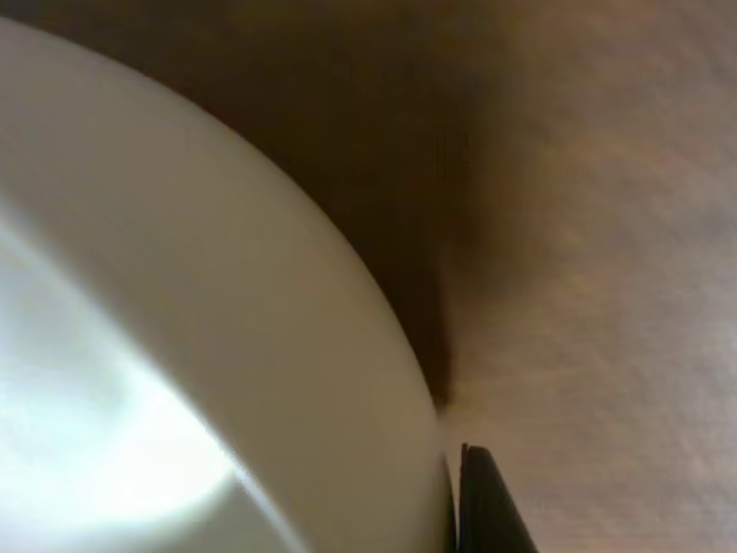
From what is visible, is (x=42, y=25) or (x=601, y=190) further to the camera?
(x=42, y=25)

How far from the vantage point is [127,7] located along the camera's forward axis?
0.101 meters

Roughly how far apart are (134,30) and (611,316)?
95 millimetres

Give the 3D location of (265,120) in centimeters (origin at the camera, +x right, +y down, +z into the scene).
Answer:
(-1.7, -2.7, 9.9)

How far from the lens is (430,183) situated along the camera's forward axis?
93 millimetres

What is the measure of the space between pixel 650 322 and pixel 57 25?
0.115m

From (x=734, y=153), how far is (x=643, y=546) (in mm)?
75

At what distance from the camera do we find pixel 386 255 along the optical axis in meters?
0.101

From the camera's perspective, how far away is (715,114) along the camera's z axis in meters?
0.075

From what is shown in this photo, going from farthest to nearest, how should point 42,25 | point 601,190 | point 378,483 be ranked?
point 42,25 → point 601,190 → point 378,483

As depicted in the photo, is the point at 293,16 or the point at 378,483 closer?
the point at 378,483

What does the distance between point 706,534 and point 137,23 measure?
0.447 ft

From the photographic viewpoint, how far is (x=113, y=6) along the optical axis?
102 mm

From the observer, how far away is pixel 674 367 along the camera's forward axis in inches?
3.53

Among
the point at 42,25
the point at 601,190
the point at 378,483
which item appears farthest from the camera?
the point at 42,25

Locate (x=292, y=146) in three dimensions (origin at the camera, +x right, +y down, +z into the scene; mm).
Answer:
(-13, -22, 99)

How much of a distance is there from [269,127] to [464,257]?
4.0cm

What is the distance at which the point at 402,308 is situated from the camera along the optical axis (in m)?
0.103

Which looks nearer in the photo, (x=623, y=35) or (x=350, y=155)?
(x=623, y=35)

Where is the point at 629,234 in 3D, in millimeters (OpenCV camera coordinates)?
(40, -7, 85)

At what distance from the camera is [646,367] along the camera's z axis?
91mm

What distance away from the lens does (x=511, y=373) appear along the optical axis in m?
0.100
